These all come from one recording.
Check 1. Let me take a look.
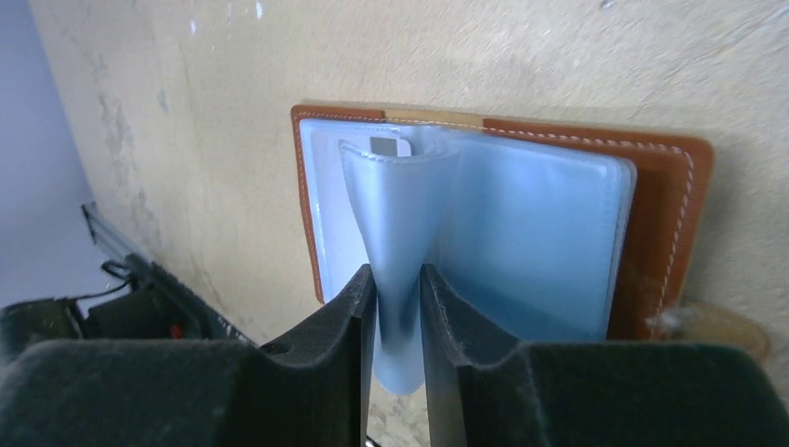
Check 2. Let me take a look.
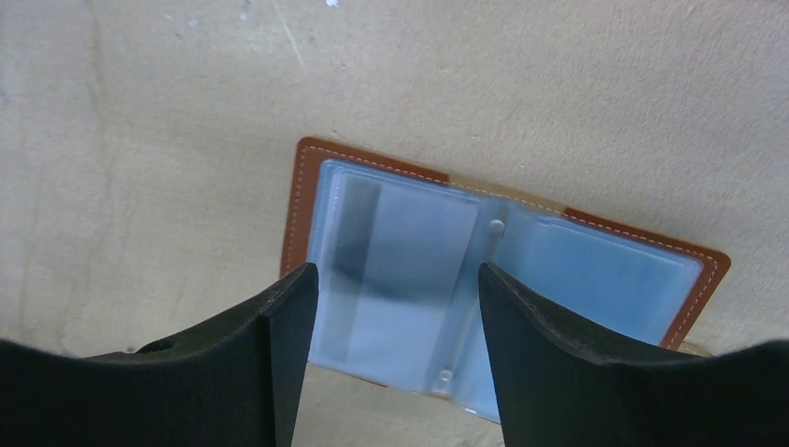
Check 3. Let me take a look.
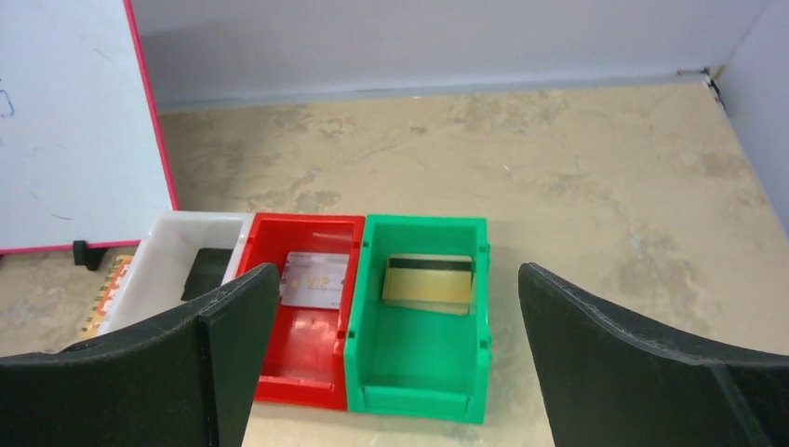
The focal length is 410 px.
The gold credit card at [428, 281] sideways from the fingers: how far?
0.030 m right.
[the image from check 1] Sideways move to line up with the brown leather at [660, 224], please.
0.065 m right.
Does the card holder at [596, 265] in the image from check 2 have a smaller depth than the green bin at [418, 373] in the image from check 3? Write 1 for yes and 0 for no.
1
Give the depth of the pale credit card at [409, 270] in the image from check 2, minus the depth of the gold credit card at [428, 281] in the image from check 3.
-0.269 m.
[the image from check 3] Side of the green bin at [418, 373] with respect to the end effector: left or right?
Right.
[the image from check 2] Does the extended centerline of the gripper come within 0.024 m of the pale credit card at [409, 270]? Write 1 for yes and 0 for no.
1
